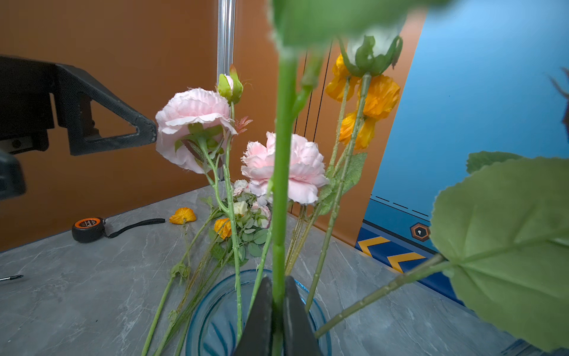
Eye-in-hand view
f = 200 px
Query: If I'm looking through this camera, how far away is the upright yellow rose stem at (x=281, y=154)? A rough figure will do. Spell it out.
Result: sixty-one millimetres
